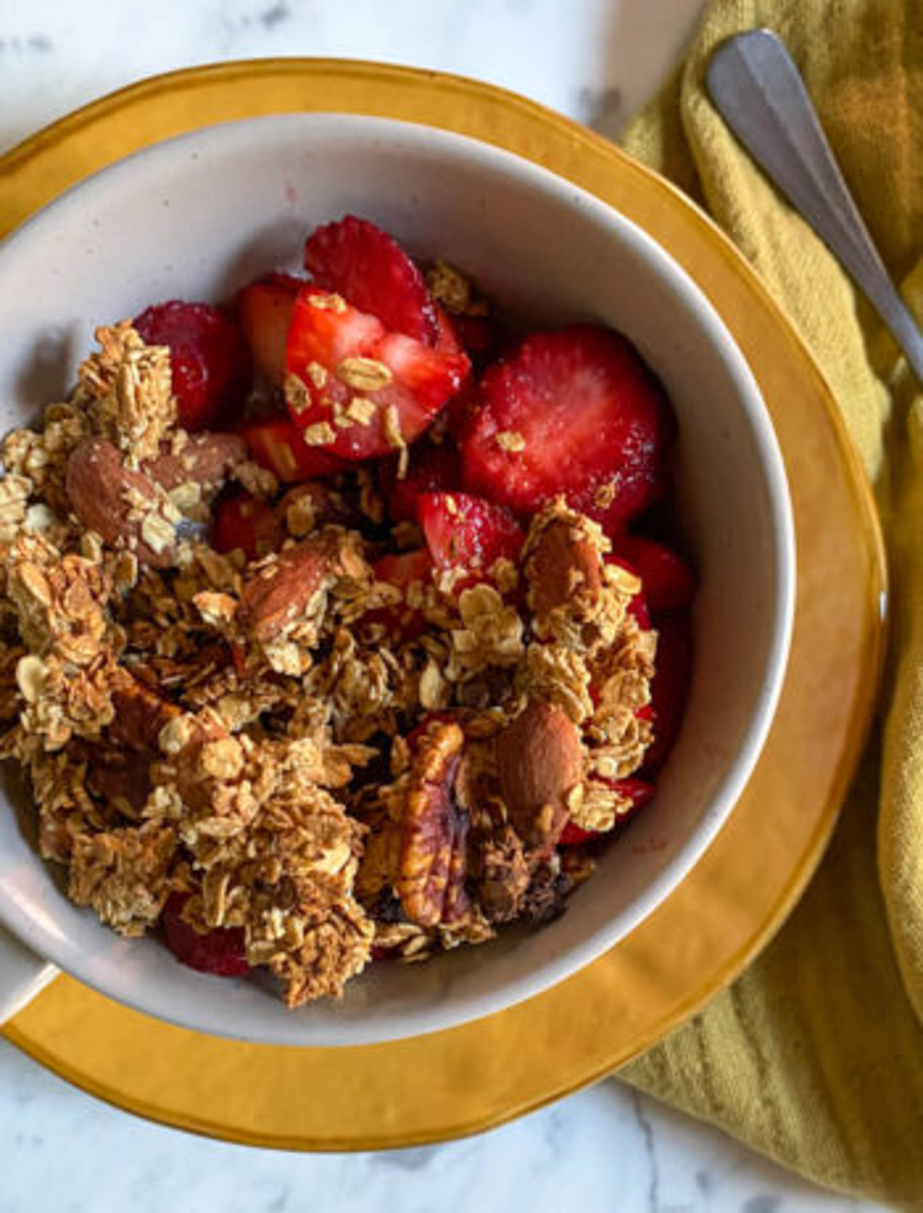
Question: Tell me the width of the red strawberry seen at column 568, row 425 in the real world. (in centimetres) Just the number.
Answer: 3.1

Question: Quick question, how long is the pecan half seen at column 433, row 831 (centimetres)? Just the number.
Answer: 3.0

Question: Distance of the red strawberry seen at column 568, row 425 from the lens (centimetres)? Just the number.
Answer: 34.0

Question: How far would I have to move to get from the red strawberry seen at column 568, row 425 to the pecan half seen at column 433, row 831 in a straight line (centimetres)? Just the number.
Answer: 6.7

